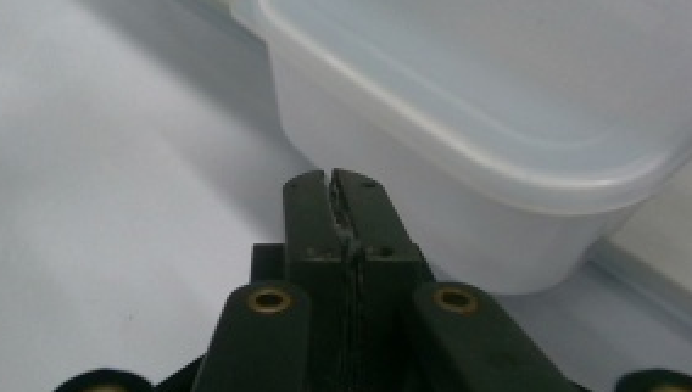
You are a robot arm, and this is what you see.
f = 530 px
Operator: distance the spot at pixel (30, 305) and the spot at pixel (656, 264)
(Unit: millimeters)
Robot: 210 mm
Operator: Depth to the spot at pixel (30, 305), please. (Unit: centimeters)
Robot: 18.1 cm
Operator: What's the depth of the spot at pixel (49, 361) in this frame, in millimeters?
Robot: 169 mm
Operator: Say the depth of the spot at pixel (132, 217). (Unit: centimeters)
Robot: 20.3 cm
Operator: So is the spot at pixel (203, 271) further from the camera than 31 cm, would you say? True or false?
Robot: false
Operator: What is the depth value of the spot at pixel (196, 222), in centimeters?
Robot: 20.2 cm
